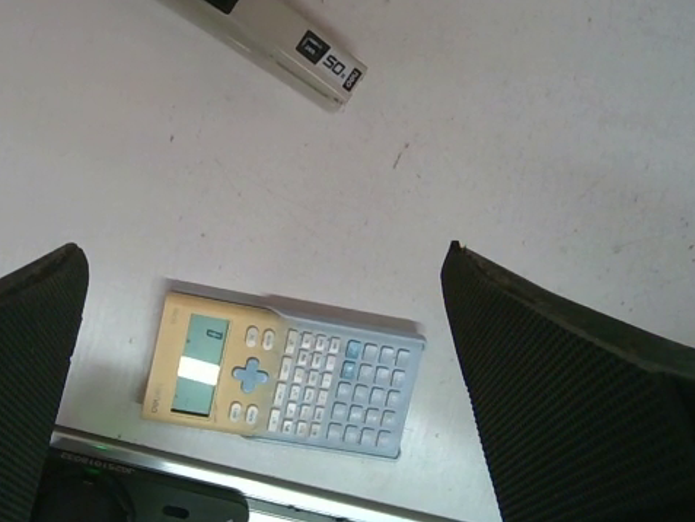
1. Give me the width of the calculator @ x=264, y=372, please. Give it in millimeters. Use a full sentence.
The true width of the calculator @ x=264, y=372 is 78 millimeters.
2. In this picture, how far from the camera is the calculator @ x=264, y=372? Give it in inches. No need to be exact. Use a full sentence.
The range from the camera to the calculator @ x=264, y=372 is 13 inches.
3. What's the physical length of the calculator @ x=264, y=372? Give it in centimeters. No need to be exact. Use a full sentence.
The longest measurement of the calculator @ x=264, y=372 is around 16 centimeters.
